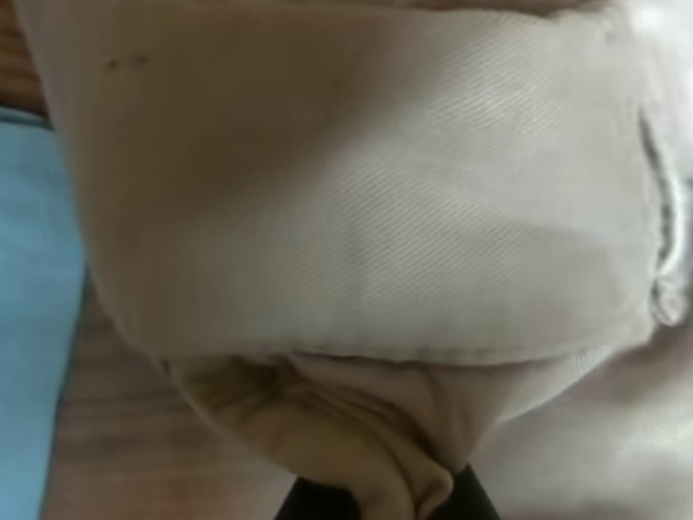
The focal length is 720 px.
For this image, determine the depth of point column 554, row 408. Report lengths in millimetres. Estimated at 184 mm.
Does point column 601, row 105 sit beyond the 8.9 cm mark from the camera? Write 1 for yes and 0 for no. 1
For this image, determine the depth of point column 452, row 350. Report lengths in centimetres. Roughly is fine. That's 11 cm.
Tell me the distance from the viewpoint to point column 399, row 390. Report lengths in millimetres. Looks like 105 mm.
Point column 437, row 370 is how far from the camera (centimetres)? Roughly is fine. Point column 437, row 370 sits about 11 cm away.
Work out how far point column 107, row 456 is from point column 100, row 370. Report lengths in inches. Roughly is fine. Around 1 in, point to point.
